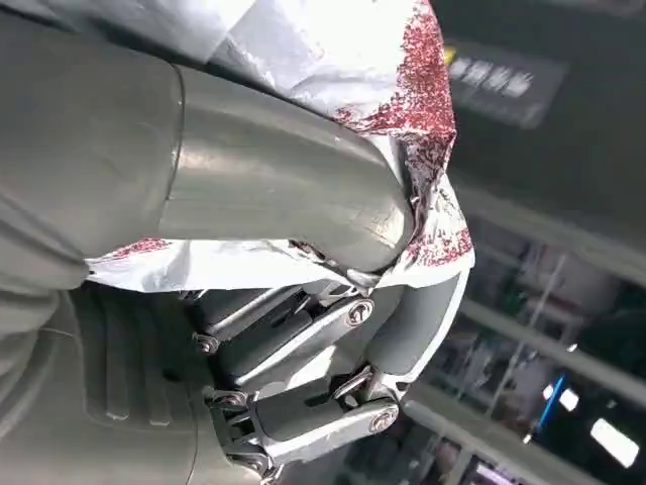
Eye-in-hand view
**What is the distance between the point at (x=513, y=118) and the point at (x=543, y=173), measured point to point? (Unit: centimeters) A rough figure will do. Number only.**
5

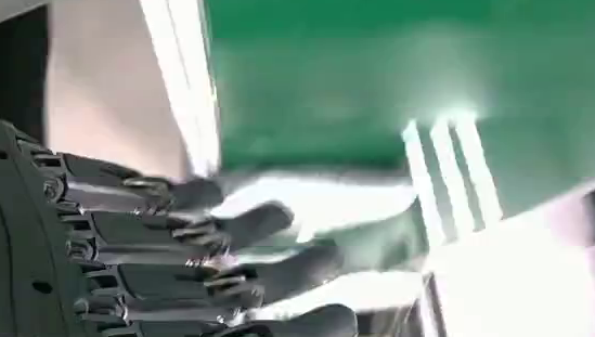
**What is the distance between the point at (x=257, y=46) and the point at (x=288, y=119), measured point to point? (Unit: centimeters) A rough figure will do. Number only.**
16

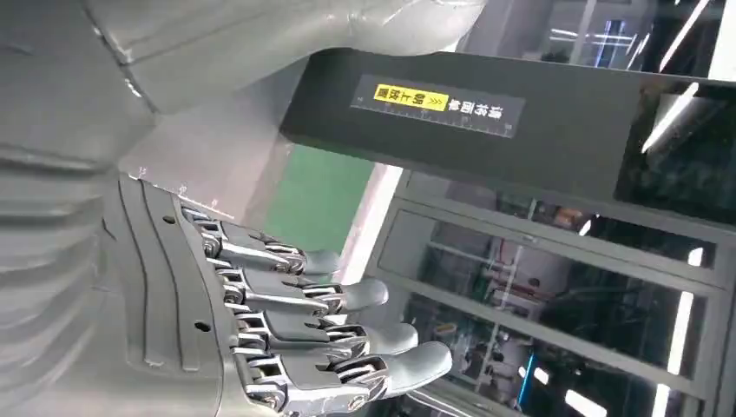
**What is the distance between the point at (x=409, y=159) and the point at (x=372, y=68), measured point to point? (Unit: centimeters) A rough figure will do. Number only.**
14

